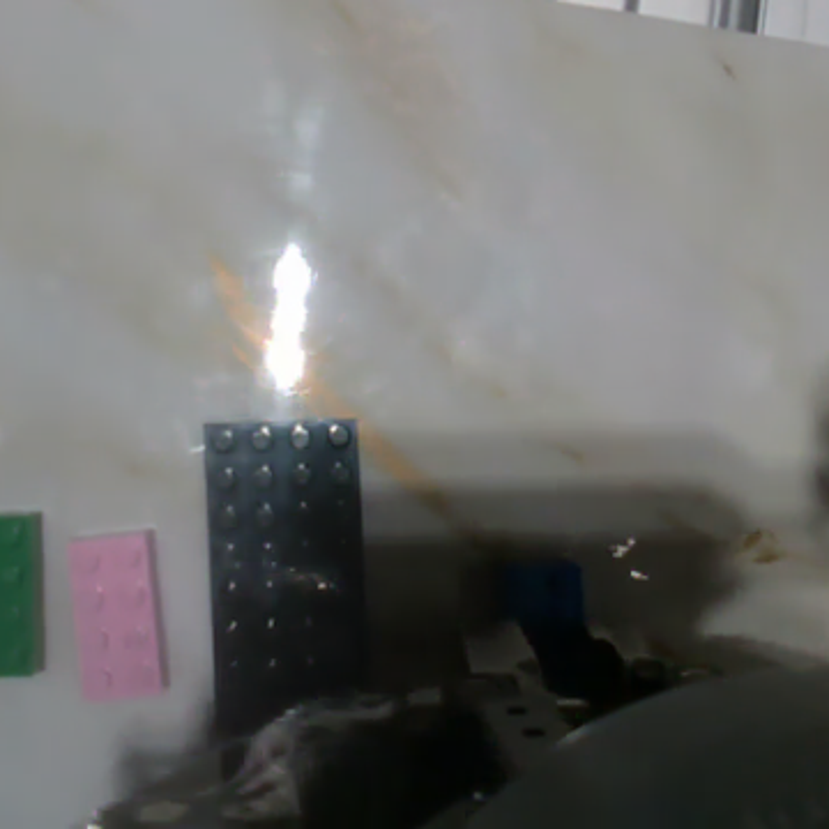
**what length is the baseplate @ (x=286, y=533)**
5.8 centimetres

**Is the baseplate @ (x=286, y=533)'s width under 4.8 centimetres? Yes or no?**
yes

